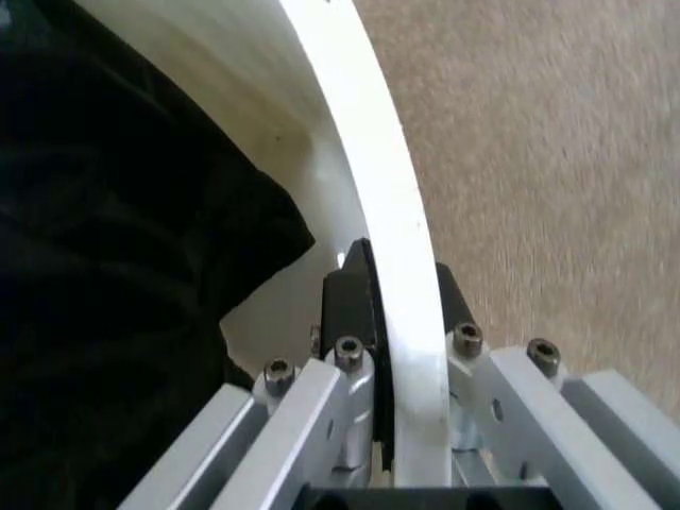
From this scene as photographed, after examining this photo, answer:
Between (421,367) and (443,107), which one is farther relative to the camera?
(443,107)

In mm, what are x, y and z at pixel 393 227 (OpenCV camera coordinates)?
(15, -6, 92)

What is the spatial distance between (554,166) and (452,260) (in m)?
0.116

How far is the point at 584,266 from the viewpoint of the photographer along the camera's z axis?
32.2 cm

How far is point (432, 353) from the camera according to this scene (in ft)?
0.293

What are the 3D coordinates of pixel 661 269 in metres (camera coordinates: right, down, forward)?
(0.293, 0.008, 0.307)

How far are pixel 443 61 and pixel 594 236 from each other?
19.1cm

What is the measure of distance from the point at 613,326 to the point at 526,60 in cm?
20.5

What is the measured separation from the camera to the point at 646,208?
310mm

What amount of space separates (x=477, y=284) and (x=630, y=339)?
0.137 m

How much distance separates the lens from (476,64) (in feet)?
1.121

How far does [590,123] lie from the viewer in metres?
0.320

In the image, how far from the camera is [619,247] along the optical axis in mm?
315

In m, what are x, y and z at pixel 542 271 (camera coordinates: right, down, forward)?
(0.199, 0.010, 0.330)

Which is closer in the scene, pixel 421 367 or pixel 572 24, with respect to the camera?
pixel 421 367

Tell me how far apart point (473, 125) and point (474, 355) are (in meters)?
0.298

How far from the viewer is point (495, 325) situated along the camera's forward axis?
0.341 meters

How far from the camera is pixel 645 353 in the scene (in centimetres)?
31.0

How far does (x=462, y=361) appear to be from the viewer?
8.8cm

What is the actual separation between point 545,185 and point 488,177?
5.2 centimetres
